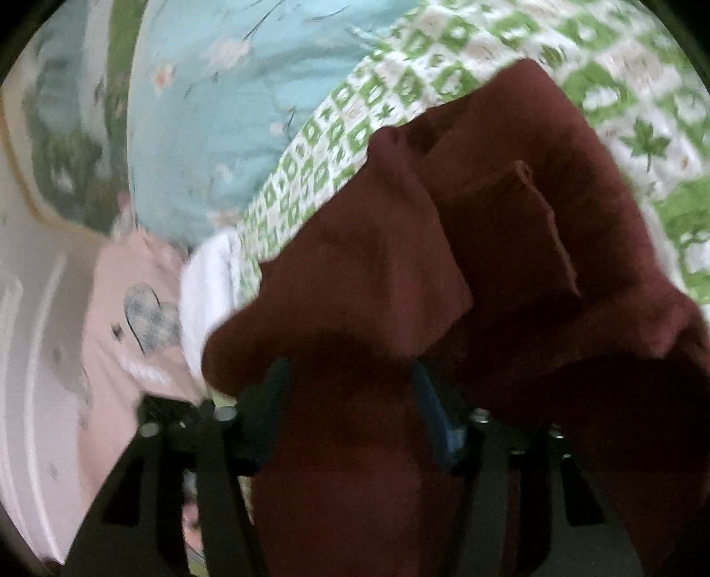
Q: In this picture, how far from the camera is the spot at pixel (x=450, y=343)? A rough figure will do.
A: Approximately 112 mm
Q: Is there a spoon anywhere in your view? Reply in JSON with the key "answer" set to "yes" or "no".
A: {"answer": "no"}
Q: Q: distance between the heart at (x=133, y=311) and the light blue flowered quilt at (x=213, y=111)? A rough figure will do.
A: Approximately 565 mm
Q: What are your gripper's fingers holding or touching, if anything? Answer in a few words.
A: Possibly touching the dark red cloth
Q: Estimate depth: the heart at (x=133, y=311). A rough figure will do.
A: Approximately 576 mm
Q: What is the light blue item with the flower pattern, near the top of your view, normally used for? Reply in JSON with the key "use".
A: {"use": "bedding, for comfort while resting or sleeping"}
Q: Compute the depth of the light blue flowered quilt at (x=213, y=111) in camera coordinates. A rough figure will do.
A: Approximately 330 mm
